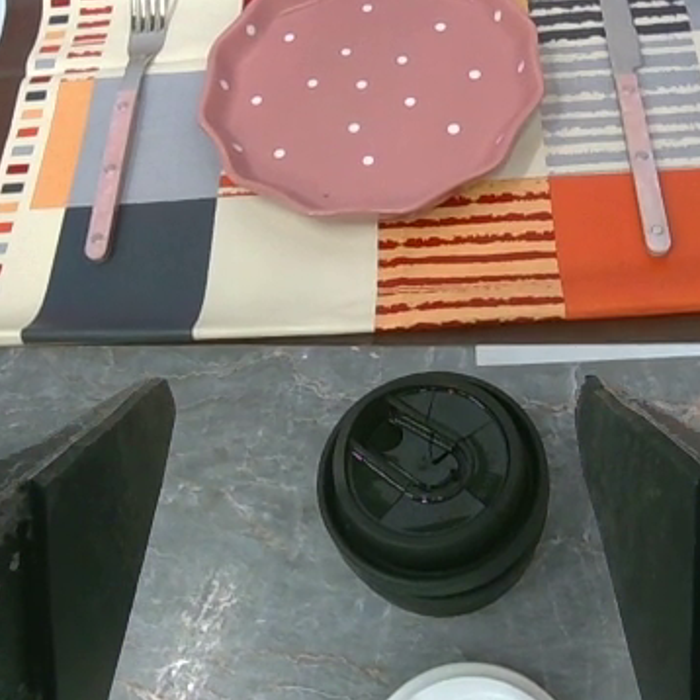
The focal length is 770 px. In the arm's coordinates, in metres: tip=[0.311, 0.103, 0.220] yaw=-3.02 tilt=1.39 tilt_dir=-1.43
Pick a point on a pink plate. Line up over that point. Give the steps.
Pink plate: at (376, 83)
Where the gripper would land: (425, 543)
Error right in the image ≈ -0.023 m
Error up in the image ≈ 0.271 m
Image right, in the arm's axes = (cos(yaw), sin(yaw)) = (cos(-3.02), sin(-3.02)) = (-0.993, -0.121)
Image up, in the arm's axes = (-sin(yaw), cos(yaw)) = (0.121, -0.993)
Move = error right · image right + error up · image up = -0.023 · (-0.993, -0.121) + 0.271 · (0.121, -0.993) = (0.056, -0.266) m
Target = tip + move = (0.311, 0.103) + (0.056, -0.266) = (0.367, -0.163) m
Distance to move = √(0.056² + (-0.266)²) = 0.272 m
Lined up before moving (within 0.02 m)? 0.272 ≥ 0.02, so no
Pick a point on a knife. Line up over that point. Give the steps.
Knife: at (618, 26)
Where the gripper would land: (425, 543)
Error right in the image ≈ 0.122 m
Error up in the image ≈ 0.303 m
Image right, in the arm's axes = (cos(yaw), sin(yaw)) = (cos(-3.02), sin(-3.02)) = (-0.993, -0.121)
Image up, in the arm's axes = (-sin(yaw), cos(yaw)) = (0.121, -0.993)
Move = error right · image right + error up · image up = 0.122 · (-0.993, -0.121) + 0.303 · (0.121, -0.993) = (-0.084, -0.316) m
Target = tip + move = (0.311, 0.103) + (-0.084, -0.316) = (0.227, -0.213) m
Distance to move = √((-0.084)² + (-0.316)²) = 0.327 m
Lined up before moving (within 0.02 m)? 0.327 ≥ 0.02, so no
